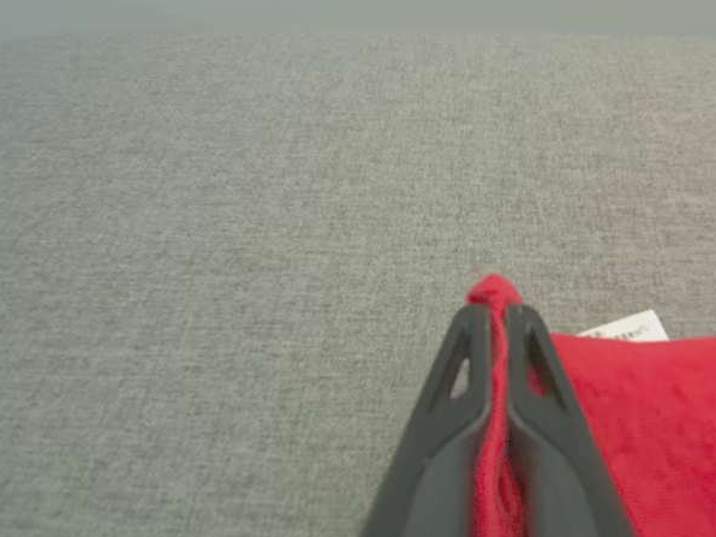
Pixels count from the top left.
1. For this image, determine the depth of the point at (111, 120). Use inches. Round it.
9in
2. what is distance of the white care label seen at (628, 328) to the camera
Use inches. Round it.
5in
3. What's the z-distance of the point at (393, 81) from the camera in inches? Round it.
9in
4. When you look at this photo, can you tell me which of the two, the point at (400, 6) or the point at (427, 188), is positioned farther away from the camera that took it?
The point at (400, 6)
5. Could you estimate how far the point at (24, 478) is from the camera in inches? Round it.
5in
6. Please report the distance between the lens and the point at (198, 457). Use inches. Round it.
5in
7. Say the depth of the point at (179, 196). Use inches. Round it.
7in
